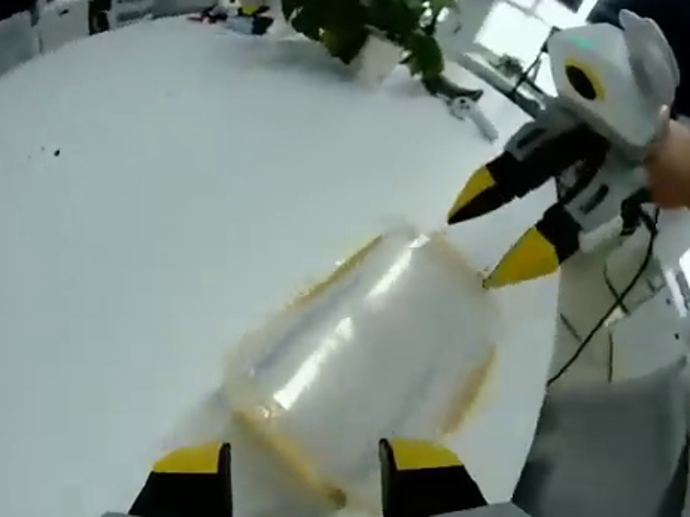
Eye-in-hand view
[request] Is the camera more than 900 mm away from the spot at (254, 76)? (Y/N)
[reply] N
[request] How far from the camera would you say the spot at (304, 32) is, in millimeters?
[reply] approximately 560 mm
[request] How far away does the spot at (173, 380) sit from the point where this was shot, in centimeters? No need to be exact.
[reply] approximately 17 cm
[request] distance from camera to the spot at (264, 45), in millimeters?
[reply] approximately 594 mm
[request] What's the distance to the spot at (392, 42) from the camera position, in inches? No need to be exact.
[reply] approximately 20 in
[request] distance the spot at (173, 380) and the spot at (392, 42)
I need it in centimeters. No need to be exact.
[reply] approximately 64 cm
